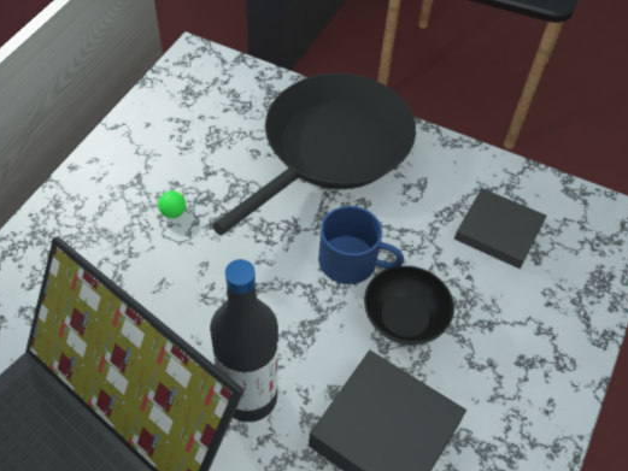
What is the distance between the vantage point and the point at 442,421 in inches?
36.64

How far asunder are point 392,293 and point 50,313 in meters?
0.467

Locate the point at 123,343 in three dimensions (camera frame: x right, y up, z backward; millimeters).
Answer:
(-226, -129, -880)

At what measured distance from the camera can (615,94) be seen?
7.413 feet

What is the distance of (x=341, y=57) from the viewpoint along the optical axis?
7.601 feet

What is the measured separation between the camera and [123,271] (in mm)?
1083

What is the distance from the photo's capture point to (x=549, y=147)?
6.995ft

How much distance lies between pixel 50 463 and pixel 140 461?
112 mm

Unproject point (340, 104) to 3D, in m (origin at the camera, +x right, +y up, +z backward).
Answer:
(0.045, 0.224, -1.288)

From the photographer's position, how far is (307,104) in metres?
1.279

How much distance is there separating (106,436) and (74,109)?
618 mm

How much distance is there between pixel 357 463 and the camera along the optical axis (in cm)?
89.5

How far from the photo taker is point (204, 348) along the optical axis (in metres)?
1.019

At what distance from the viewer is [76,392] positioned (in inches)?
37.41

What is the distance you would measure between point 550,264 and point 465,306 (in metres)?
0.148

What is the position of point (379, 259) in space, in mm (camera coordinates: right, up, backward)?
(92, -34, -1088)
